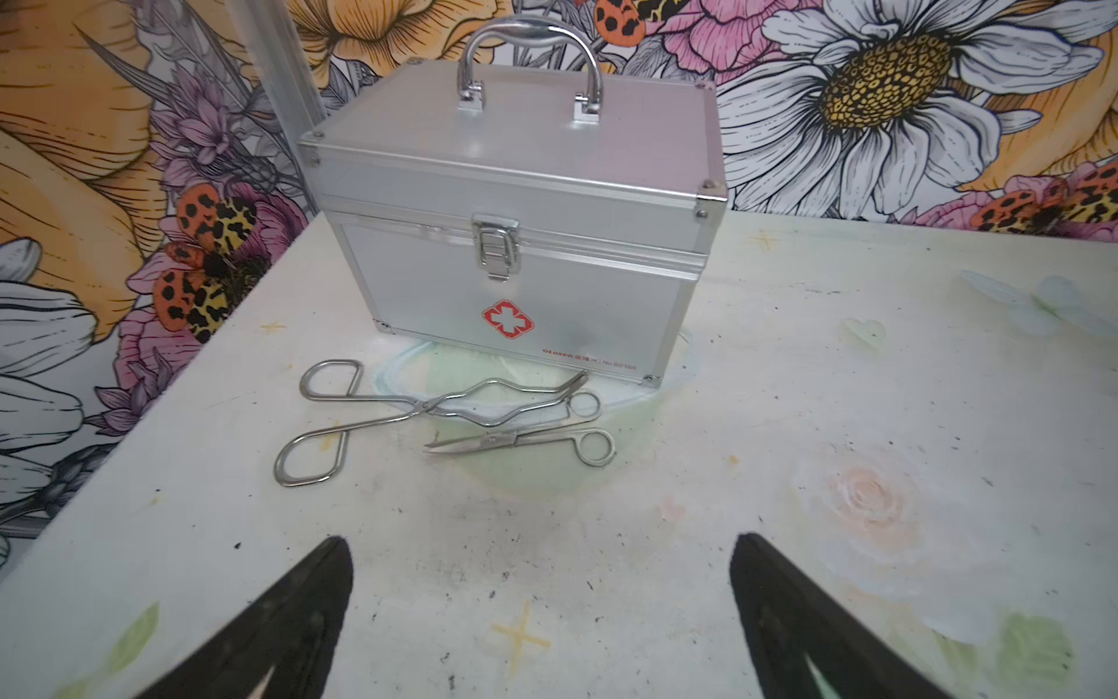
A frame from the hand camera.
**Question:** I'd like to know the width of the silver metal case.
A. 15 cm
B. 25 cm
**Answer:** B

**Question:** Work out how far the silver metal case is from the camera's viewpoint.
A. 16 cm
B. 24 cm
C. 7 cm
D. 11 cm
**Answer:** B

